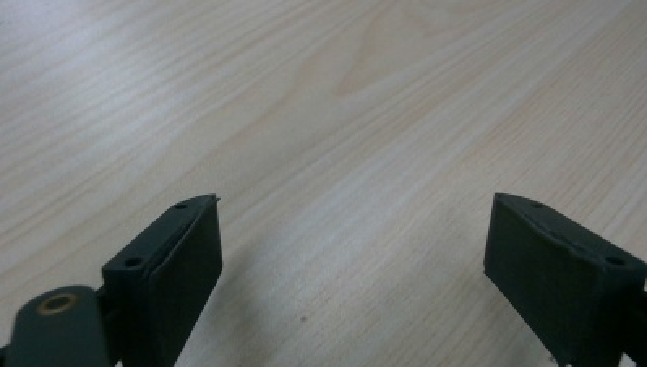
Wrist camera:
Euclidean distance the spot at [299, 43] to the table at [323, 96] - 0.036 m
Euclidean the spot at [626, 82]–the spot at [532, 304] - 0.132 m
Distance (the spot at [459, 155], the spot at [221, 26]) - 0.130 m
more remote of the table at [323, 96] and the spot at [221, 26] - the spot at [221, 26]
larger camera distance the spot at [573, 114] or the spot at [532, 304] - the spot at [573, 114]
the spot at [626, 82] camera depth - 0.149 m
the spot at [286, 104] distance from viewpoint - 0.148 m
